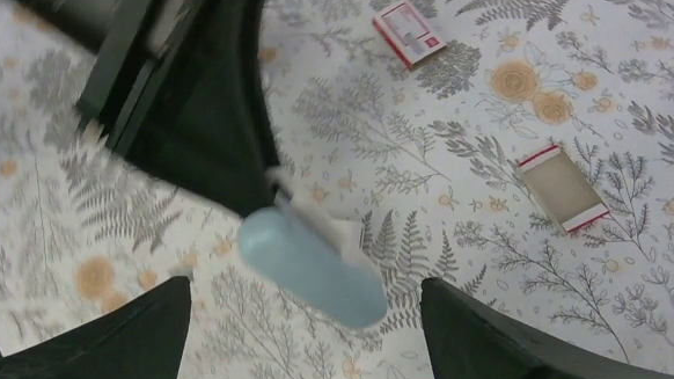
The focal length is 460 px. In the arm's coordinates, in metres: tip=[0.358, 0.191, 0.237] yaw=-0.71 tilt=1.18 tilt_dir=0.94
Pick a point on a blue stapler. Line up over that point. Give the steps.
Blue stapler: at (314, 268)
Where the gripper would land: (346, 322)
Offset right in the image ≈ -0.010 m
Offset up in the image ≈ 0.022 m
Image right, in the arm's axes = (cos(yaw), sin(yaw)) = (cos(-0.71), sin(-0.71)) = (0.758, -0.652)
Image up, in the arm's axes = (-sin(yaw), cos(yaw)) = (0.652, 0.758)
Move = offset right × image right + offset up × image up = -0.010 × (0.758, -0.652) + 0.022 × (0.652, 0.758) = (0.007, 0.023) m
Goal = tip + move = (0.358, 0.191) + (0.007, 0.023) = (0.365, 0.214) m
Length of the move = √(0.007² + 0.023²) = 0.024 m
Lined up before the move (within 0.02 m)? 0.024 ≥ 0.02, so no
